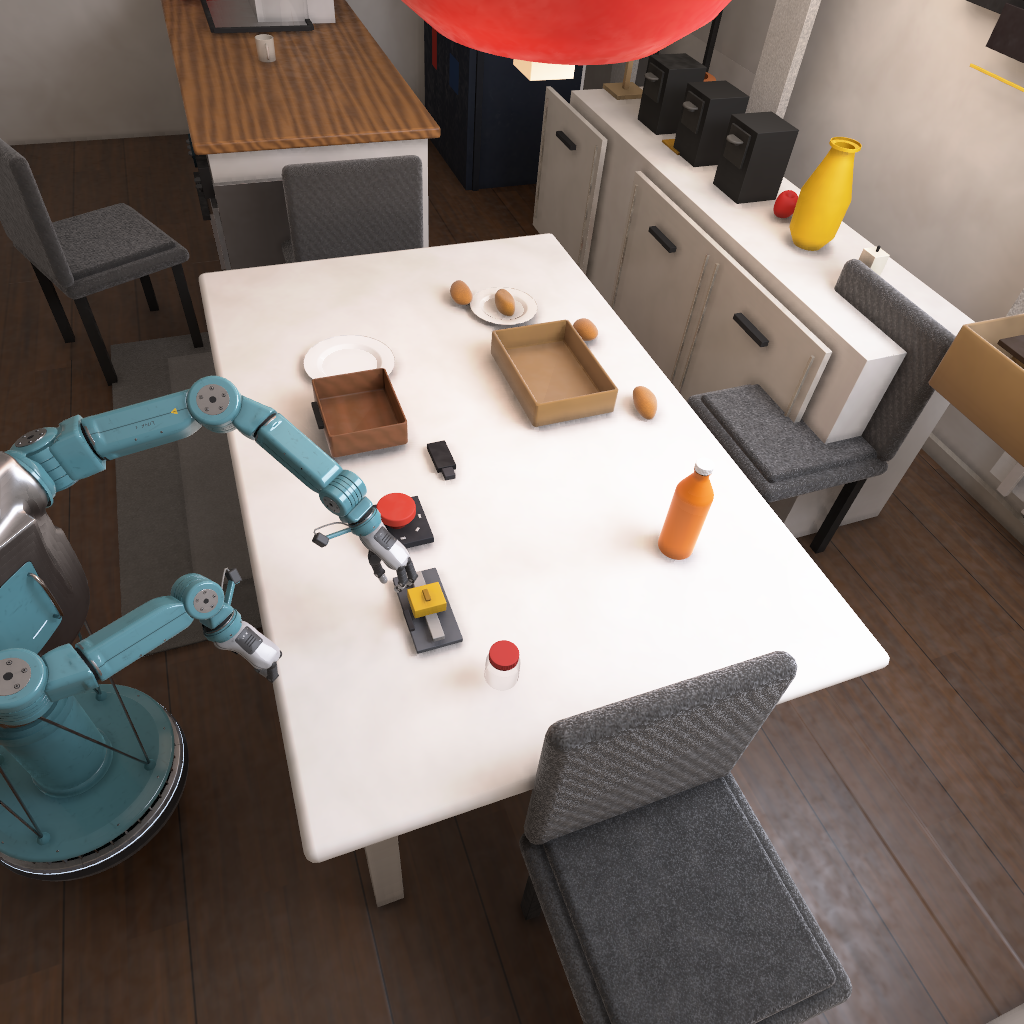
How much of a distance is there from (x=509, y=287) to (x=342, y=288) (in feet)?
1.822

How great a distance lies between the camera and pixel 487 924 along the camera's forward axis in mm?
1904

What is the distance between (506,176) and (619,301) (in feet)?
5.648

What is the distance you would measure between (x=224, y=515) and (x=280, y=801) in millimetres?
1100

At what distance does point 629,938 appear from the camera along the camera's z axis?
56.73 inches

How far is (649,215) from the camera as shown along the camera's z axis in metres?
3.103

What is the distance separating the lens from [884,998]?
1.858m

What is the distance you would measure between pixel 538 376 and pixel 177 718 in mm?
1462

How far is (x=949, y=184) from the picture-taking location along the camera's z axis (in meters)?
2.946

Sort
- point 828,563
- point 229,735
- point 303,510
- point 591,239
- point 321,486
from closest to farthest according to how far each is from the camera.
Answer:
1. point 321,486
2. point 303,510
3. point 229,735
4. point 828,563
5. point 591,239

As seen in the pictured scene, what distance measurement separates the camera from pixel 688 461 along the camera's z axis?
2.027 meters

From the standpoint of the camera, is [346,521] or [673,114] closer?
[346,521]

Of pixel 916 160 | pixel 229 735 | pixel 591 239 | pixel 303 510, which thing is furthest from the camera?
pixel 591 239

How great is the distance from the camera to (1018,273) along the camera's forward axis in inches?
108.85

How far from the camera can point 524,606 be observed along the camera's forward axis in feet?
5.465

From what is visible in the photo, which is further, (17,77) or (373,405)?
(17,77)

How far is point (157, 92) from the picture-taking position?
4.700m

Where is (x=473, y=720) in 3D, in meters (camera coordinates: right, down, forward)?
(-0.075, 0.408, 1.473)

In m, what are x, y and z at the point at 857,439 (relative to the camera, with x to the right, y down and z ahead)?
(1.151, -0.241, 2.504)

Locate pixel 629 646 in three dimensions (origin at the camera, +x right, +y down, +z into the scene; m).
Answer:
(0.252, 0.289, 1.615)

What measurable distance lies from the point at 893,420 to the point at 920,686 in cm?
88.1

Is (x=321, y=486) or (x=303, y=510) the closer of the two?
(x=321, y=486)

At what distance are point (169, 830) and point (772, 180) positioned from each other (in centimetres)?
296.4
